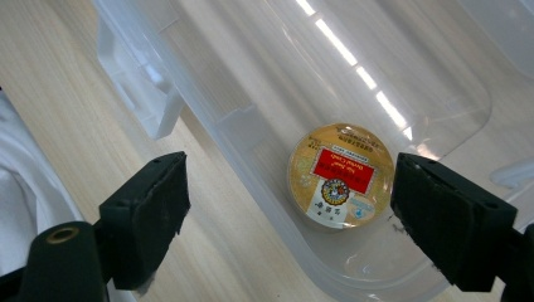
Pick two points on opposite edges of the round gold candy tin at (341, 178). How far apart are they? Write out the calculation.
Actual size ≈ 6.9 cm
Edge pixels: (341, 123), (341, 228)
Apparent size = 228 − 123 = 105 px
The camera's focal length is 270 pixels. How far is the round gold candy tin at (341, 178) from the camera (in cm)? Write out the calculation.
Distance from the camera = focal length × actual size ÷ apparent size = 270 × 6.9 ÷ 105 = 17.7 cm
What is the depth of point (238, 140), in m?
0.21
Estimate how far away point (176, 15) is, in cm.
22.4
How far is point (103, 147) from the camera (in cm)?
21.5
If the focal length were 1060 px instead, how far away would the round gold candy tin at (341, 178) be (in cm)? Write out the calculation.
Distance from the camera = focal length × actual size ÷ apparent size = 1060 × 6.9 ÷ 105 = 69.7 cm
